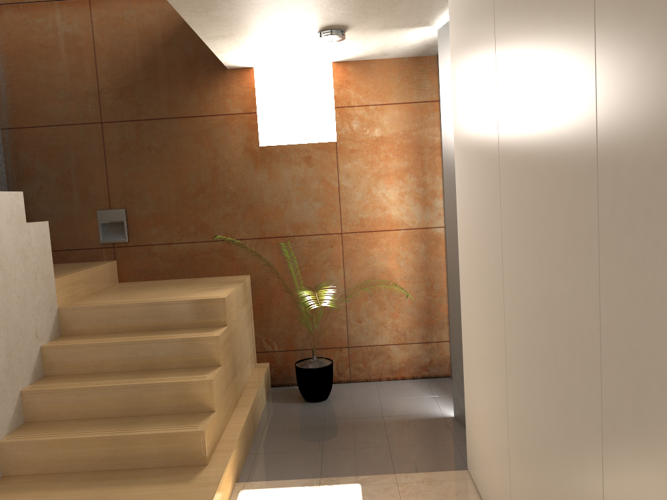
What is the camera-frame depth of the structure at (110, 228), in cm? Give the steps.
Opposite edges: (112, 209), (112, 243)
True size across the view ≈ 26.5 cm
Apparent size = 243 − 209 = 34 px
Focal length ≈ 580 px
Depth = focal length × true size ÷ apparent size = 580 × 26.5 ÷ 34 = 452.1 cm
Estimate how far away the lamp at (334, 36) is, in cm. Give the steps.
Opposite edges: (319, 35), (345, 35)
True size across the view ≈ 16.2 cm
Apparent size = 345 − 319 = 26 px
Depth = focal length × true size ÷ apparent size = 580 × 16.2 ÷ 26 = 361.4 cm
